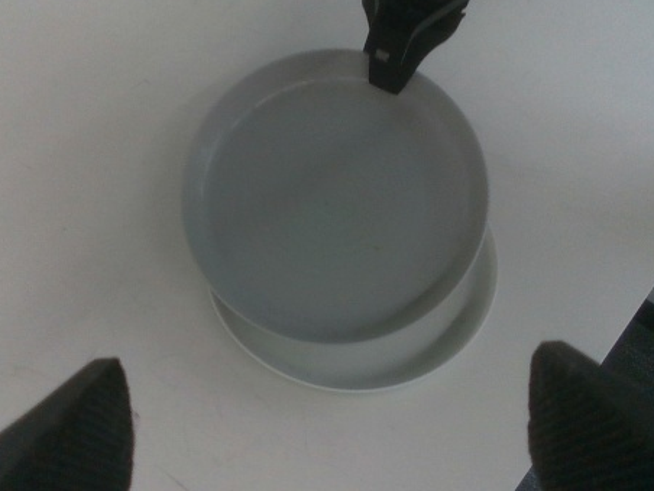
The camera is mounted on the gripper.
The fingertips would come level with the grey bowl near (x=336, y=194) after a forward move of 29.9cm.
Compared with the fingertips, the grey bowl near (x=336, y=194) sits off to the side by 1.1cm right.
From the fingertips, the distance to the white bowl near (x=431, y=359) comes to 27.7cm.
